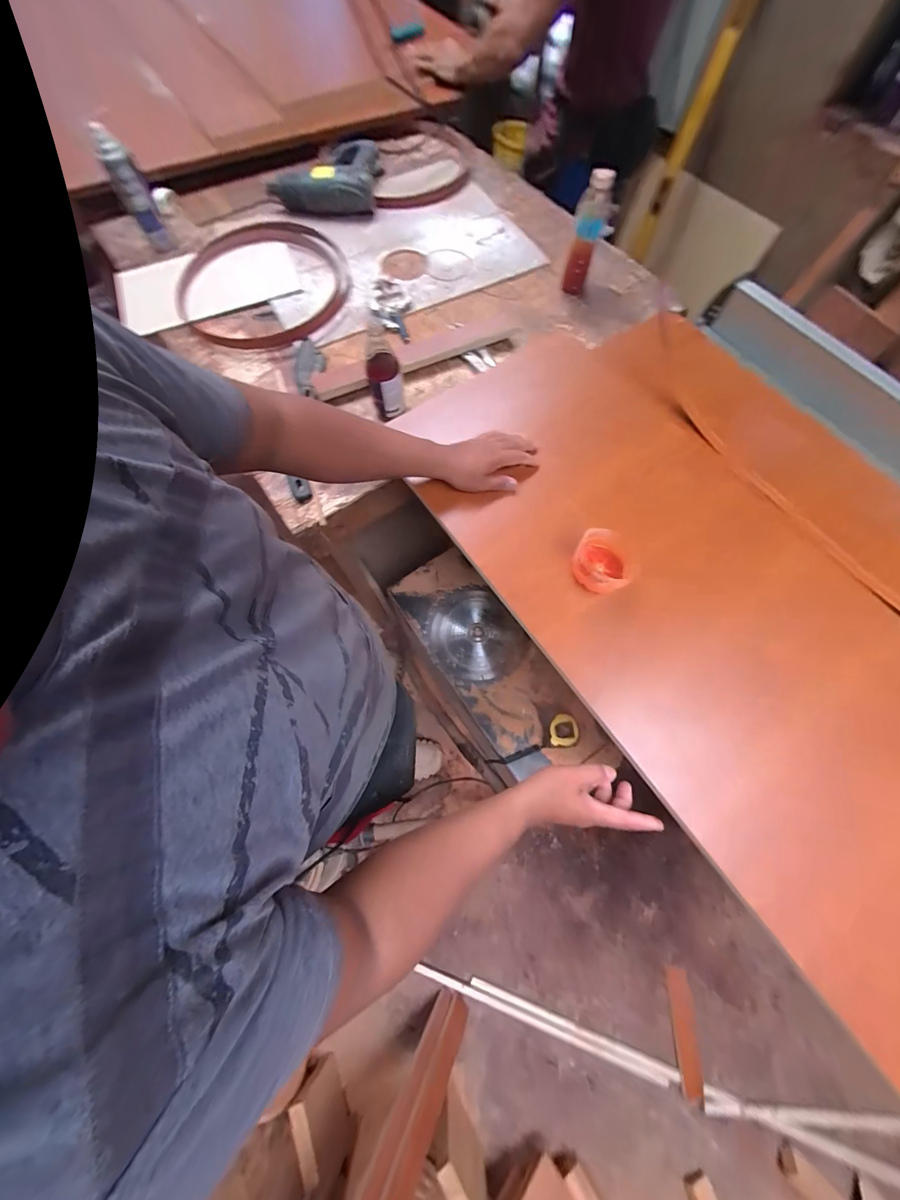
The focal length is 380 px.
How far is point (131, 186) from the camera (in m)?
0.798
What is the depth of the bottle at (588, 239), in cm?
78.0
